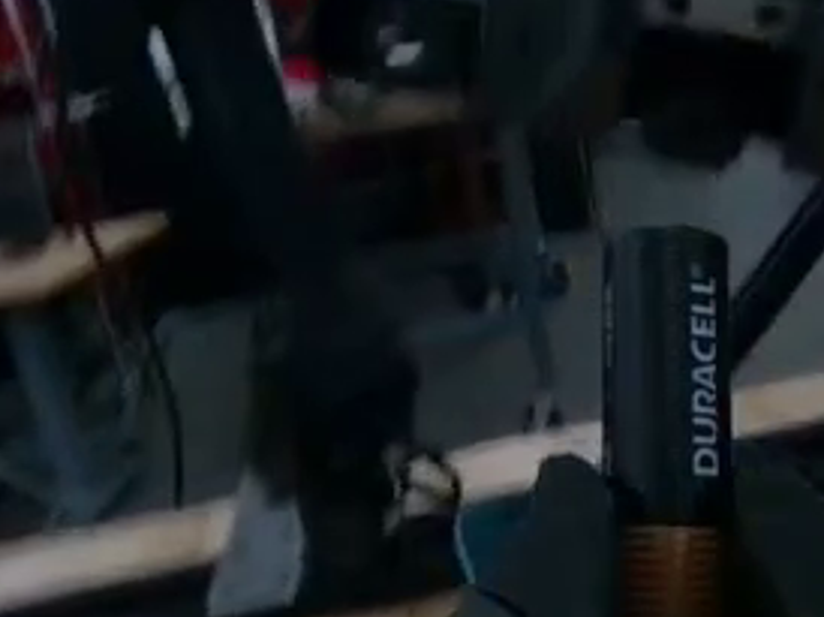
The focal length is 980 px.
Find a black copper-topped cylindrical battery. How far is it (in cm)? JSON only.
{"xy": [666, 266], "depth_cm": 10.0}
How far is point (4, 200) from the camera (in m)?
2.789
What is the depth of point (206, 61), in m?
0.476
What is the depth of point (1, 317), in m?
2.466
